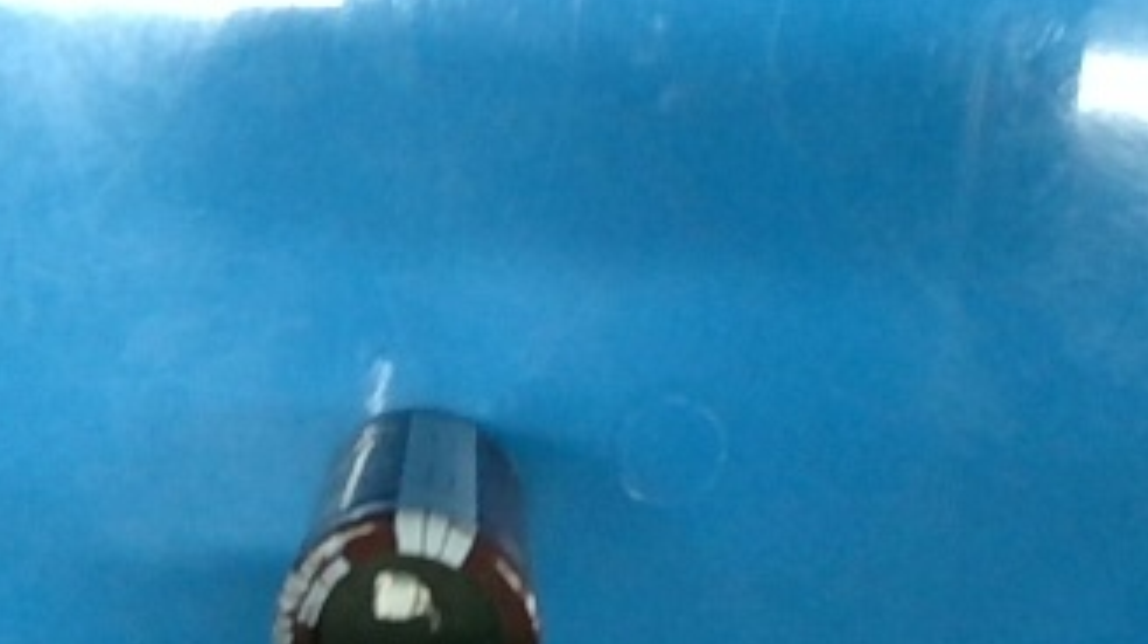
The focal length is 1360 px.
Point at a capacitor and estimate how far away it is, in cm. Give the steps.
Pixel: (404, 610)
Edges: (285, 584), (526, 584)
Size in pixels = 526 - 285 = 241 px
True size ~ 2.7 cm
Depth = focal length * true size / size in pixels = 1360 * 2.7 / 241 = 15.2 cm
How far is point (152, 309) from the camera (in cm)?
19.5
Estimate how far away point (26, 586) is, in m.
0.201
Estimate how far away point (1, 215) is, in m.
0.192
